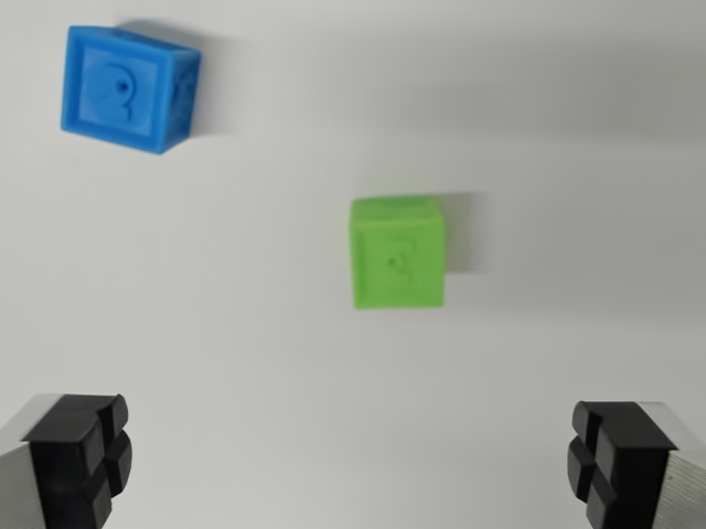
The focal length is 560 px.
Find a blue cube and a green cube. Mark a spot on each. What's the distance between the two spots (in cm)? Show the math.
Blue cube: pixel (128, 82), depth ≈ 28.8 cm
Green cube: pixel (398, 241), depth ≈ 31.4 cm
Gap in the image plane ≈ 16.2 cm
Depth gap = 31.4 − 28.8 = 2.6 cm
Distance = √(gap in the image plane² + depth gap²) = √(16.2² + 2.6²) = 16.4 cm
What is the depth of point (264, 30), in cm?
32.5
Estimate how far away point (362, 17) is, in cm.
32.1
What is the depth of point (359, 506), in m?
0.443
